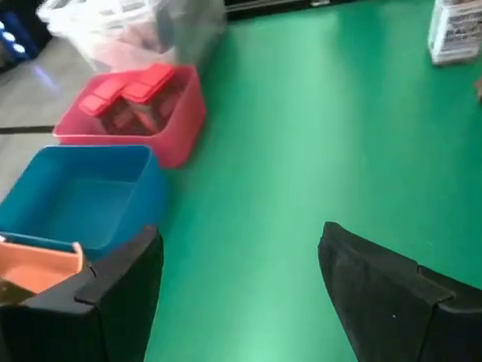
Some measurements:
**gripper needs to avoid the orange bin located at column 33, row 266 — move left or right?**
right

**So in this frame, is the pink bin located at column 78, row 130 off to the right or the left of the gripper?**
left

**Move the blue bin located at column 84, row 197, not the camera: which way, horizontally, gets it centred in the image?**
right

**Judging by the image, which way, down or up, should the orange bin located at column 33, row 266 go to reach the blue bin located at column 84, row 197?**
up

